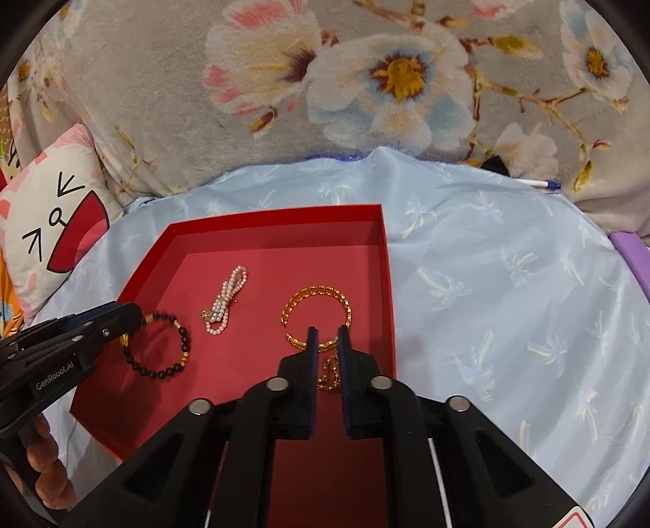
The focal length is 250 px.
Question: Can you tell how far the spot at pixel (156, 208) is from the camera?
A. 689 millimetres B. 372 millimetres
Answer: B

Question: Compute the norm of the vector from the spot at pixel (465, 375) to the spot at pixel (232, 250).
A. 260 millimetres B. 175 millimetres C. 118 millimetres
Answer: A

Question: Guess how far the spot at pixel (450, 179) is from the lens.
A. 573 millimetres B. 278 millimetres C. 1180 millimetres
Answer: B

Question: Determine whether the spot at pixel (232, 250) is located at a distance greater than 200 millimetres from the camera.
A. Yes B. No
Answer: A

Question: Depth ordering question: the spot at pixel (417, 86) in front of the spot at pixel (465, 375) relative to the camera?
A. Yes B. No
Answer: B

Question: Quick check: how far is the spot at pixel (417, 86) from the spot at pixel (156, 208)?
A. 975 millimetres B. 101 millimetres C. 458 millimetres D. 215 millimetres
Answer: C

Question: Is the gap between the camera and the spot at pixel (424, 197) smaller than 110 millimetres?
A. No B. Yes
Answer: A

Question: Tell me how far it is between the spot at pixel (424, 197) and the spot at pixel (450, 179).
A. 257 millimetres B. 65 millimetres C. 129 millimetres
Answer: B

